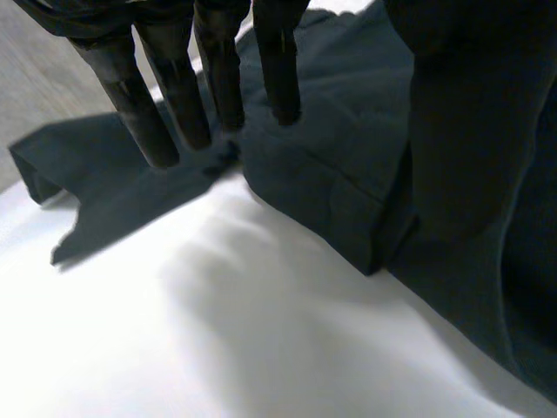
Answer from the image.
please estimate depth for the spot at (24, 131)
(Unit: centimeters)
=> 58.6
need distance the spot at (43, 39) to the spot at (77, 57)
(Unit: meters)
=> 0.055
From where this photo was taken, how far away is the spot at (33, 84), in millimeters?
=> 582
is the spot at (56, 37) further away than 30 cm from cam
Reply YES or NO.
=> YES
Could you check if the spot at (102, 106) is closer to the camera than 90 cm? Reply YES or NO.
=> YES
